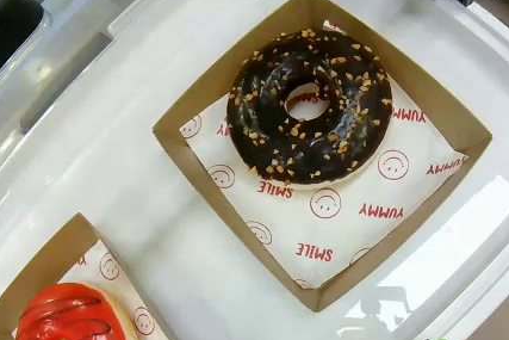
Q1. From this photo, how wide is the chocolate donut at x=283, y=148? [meters]
A1. Roughly 0.090 m.

Q2. Tell me the distance from the camera to the cardboard tray at x=306, y=8. [meters]
A2. Roughly 0.236 m.

